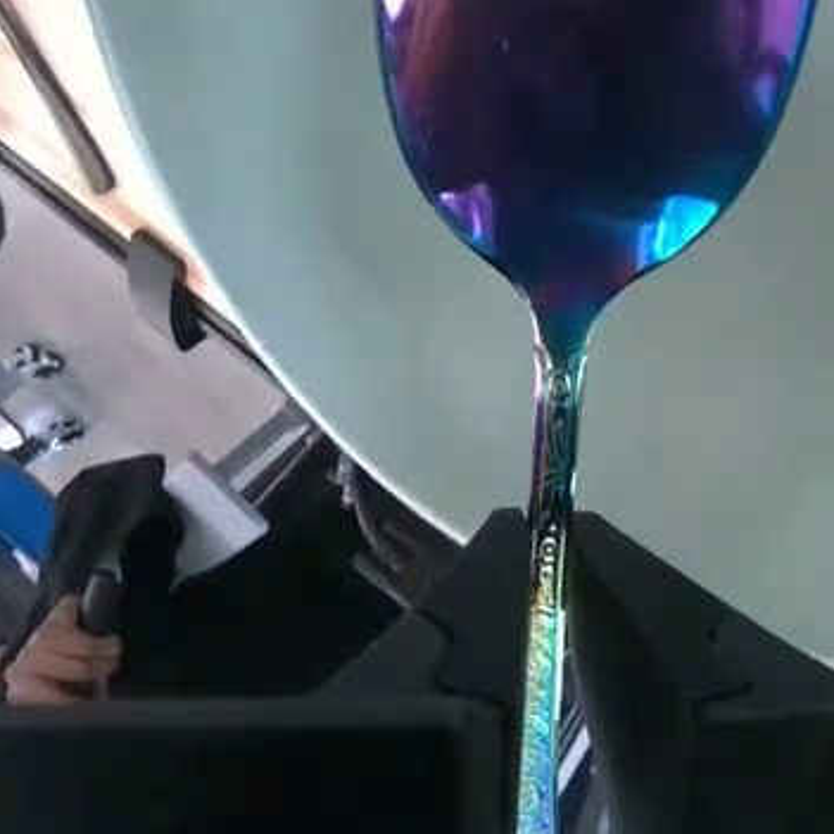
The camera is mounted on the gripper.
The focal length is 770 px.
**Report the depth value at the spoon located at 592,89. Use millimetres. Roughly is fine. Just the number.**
84

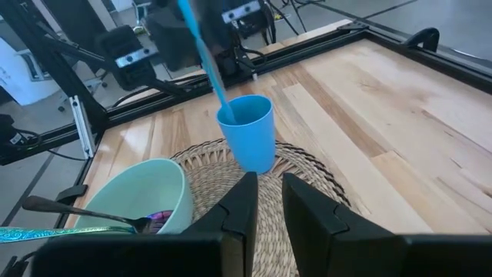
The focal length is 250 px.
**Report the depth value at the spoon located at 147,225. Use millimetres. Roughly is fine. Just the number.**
312

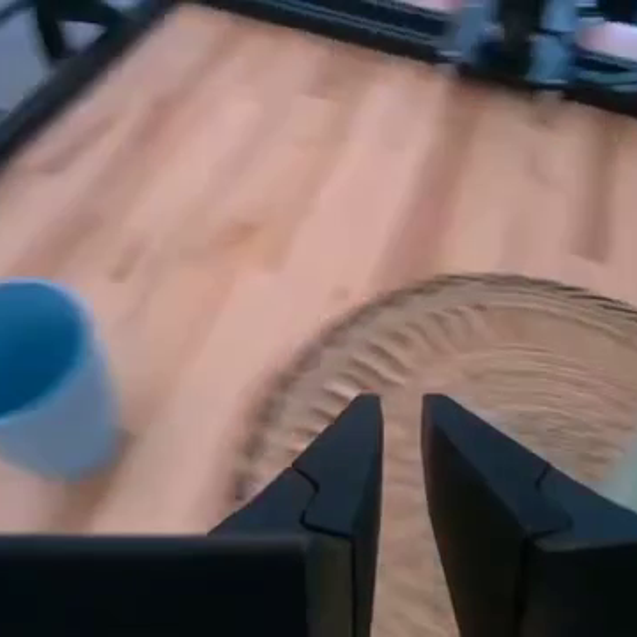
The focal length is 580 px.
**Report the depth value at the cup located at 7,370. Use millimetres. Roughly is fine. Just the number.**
307

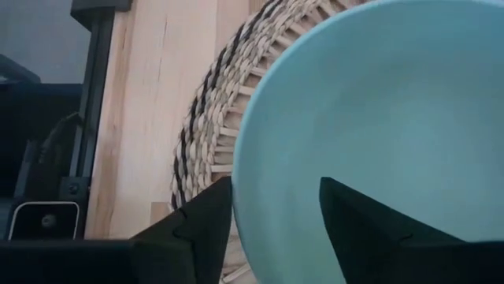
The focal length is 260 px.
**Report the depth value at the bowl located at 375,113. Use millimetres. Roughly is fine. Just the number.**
137

